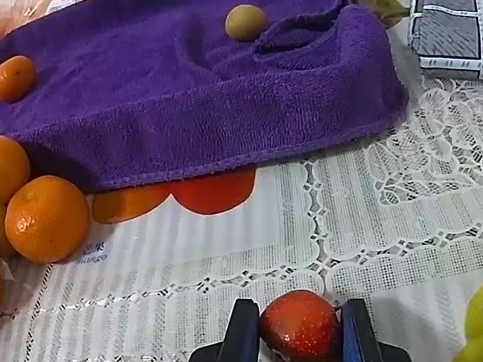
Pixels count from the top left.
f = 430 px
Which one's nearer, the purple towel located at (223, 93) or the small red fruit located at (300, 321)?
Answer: the small red fruit
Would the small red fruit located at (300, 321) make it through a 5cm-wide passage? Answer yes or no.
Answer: yes
